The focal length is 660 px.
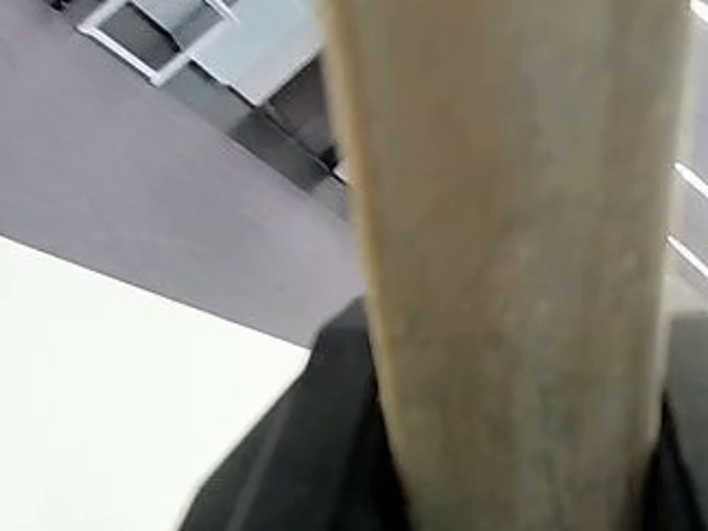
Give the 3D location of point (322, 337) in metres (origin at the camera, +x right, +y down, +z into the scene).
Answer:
(-0.003, 0.008, 0.075)

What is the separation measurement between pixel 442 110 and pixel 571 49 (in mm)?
11

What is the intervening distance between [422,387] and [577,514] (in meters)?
0.020

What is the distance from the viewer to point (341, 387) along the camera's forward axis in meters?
0.066

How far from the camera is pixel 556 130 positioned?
0.160 feet

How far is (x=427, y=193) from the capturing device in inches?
2.04

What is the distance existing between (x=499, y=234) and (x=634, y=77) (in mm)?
16

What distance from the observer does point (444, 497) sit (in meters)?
0.062

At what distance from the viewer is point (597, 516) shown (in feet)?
0.194

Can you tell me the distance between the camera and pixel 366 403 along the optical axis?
2.50 inches

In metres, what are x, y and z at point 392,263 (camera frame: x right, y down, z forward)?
(0.003, 0.000, 0.055)

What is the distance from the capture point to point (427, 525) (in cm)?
6.4

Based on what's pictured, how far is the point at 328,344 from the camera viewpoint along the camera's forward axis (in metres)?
0.073

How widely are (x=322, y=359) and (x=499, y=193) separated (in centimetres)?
3.0

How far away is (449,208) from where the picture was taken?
5.2 centimetres

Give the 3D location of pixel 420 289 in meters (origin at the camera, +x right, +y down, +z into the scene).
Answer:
(0.006, 0.002, 0.055)
